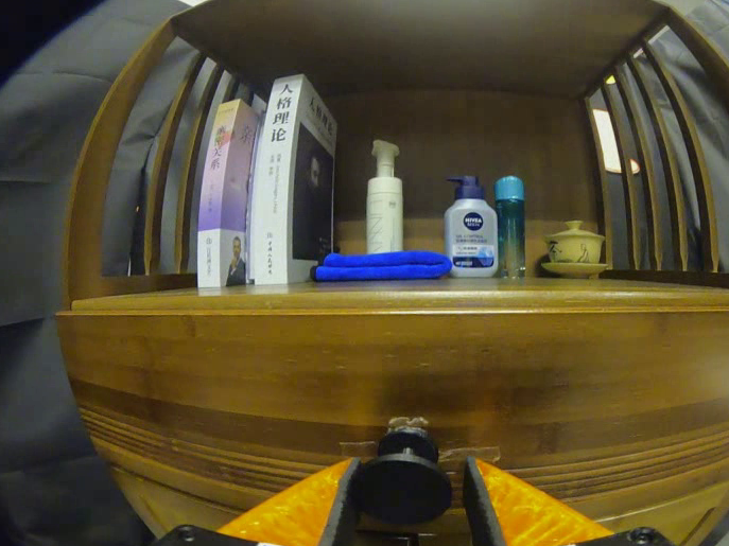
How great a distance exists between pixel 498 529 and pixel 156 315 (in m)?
0.197

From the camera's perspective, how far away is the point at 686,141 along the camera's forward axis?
0.214 metres

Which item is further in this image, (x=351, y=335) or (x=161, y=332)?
(x=161, y=332)

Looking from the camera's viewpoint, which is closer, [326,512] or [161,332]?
[326,512]

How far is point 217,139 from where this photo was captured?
0.335m

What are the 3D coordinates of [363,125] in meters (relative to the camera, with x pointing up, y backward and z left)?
(0.283, -0.534, 0.012)

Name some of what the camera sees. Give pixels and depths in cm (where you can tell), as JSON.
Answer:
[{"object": "folded blue cloth", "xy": [382, 265], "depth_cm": 34.8}, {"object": "lidded tea cup", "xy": [575, 246], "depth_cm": 37.2}, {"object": "round black knob", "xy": [404, 481], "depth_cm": 10.7}, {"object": "wooden countertop", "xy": [639, 298]}, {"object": "blue-capped white bottle", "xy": [471, 232], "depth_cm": 38.4}, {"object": "white pump bottle", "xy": [384, 200], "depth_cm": 40.9}]

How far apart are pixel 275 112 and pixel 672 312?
1.285 ft

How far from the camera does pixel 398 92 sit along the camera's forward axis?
0.528 m

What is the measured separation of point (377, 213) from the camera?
0.409 m

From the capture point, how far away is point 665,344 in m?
0.116

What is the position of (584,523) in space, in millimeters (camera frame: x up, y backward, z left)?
(-83, -60, -62)

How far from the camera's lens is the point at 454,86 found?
506 mm

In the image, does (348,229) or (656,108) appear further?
(348,229)

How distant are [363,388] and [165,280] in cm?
28.2

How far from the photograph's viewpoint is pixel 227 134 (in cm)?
33.3

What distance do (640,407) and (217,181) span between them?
0.403m

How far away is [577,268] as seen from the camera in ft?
1.206
